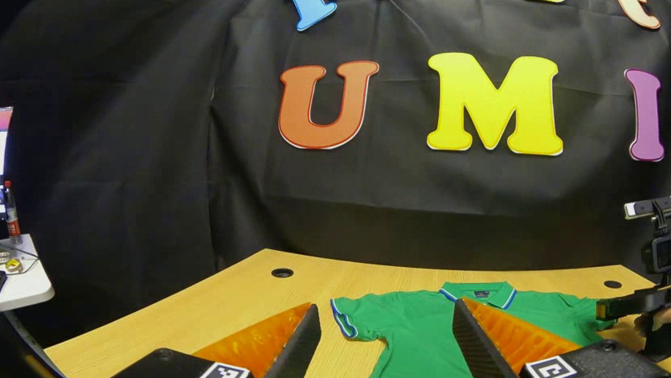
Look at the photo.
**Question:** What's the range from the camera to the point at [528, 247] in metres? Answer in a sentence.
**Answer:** Looking through the camera, the point at [528, 247] is about 0.496 meters away.

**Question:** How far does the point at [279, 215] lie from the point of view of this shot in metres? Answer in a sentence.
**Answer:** The point at [279, 215] lies at roughly 0.762 meters from the camera.

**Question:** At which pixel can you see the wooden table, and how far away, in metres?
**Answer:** [240, 302], 0.456 meters

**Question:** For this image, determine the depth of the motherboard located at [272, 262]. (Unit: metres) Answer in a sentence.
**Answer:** I can't see the motherboard here.

